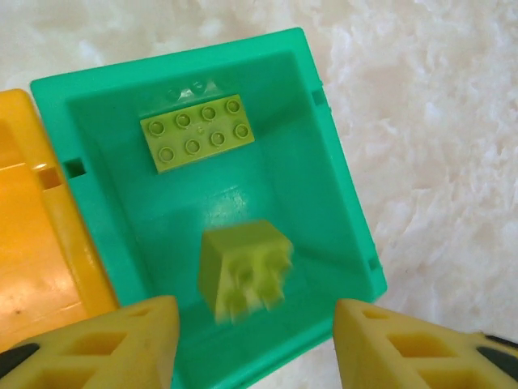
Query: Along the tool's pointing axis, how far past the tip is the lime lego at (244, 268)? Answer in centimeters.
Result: Around 2.1 centimeters.
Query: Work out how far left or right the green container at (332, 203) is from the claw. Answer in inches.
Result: Right 1.6 inches.
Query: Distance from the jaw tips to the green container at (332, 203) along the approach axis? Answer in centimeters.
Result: Around 7.9 centimeters.
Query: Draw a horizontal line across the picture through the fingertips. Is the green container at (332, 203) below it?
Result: No.
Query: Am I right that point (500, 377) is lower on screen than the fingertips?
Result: Yes.
